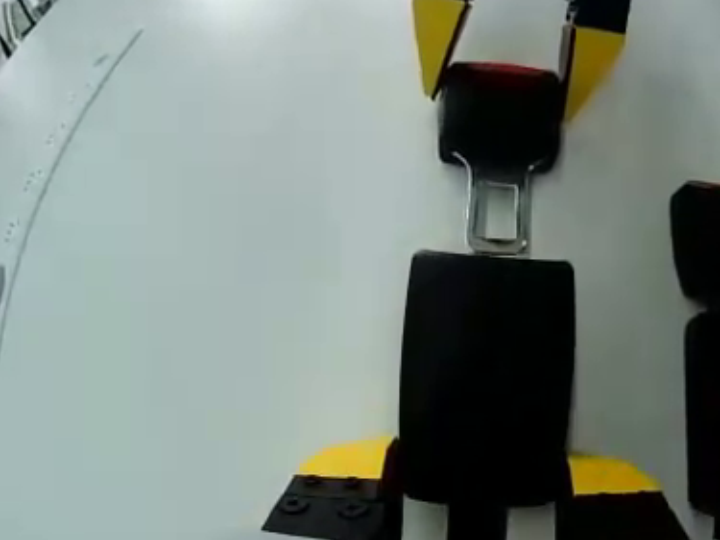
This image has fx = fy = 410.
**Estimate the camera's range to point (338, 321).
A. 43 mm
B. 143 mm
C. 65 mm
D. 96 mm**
B

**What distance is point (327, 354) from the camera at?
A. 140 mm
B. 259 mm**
A

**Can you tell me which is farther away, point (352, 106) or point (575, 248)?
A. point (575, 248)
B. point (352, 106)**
B

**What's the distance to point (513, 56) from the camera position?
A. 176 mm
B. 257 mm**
A

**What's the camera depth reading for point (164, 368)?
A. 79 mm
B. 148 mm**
B

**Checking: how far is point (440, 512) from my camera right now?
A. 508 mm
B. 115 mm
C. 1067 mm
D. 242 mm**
B

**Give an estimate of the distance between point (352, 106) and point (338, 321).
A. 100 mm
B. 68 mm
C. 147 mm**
A

